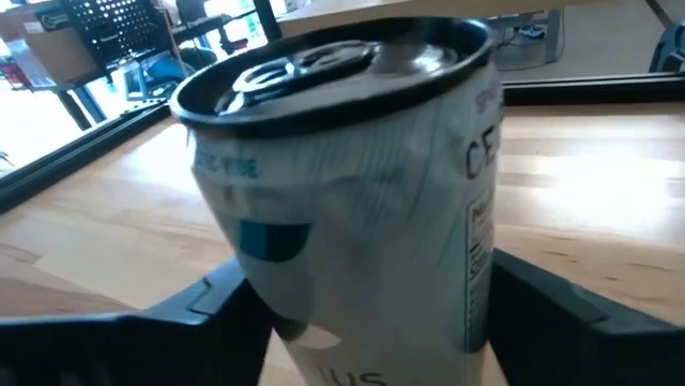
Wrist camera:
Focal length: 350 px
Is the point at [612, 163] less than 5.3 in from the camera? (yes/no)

No.

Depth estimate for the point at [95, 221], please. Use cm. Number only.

37

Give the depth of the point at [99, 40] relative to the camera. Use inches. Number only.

74

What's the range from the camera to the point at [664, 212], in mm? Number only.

213

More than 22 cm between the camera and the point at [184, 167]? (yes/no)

Yes.

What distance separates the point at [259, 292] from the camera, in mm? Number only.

71

